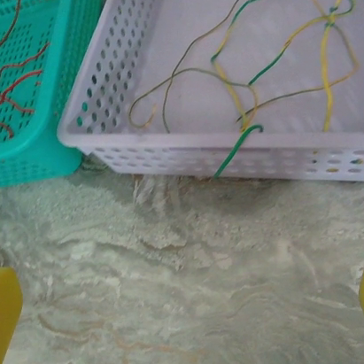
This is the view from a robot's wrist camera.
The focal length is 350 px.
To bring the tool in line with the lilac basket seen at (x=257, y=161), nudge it right.
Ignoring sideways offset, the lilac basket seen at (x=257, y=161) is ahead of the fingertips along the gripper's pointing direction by one hundred fifty-four millimetres.
